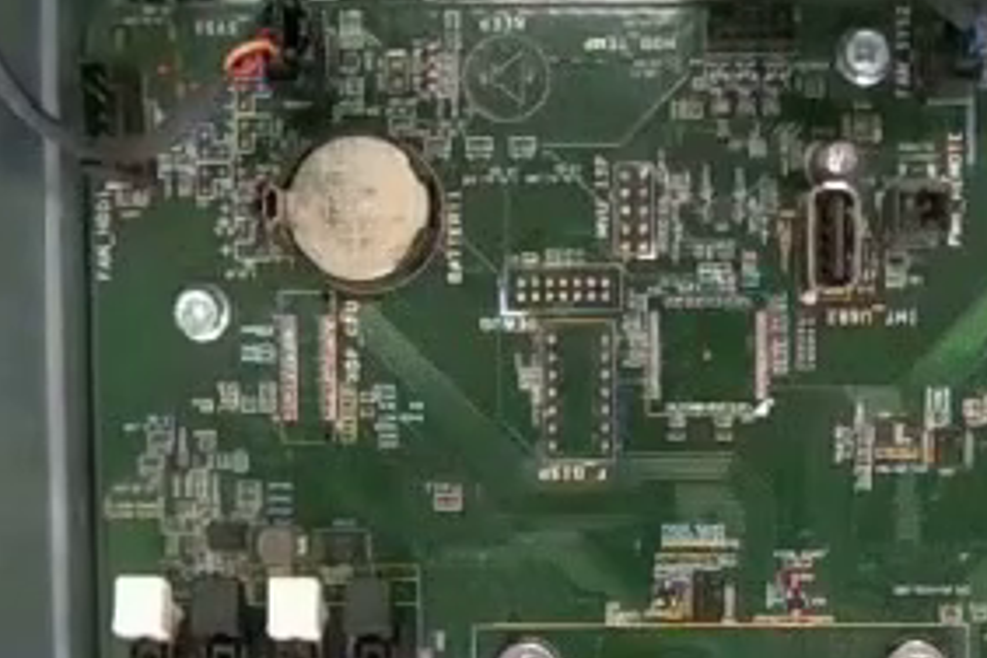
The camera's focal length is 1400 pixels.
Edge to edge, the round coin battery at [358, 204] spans one inch.
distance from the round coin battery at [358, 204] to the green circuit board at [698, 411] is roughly two inches
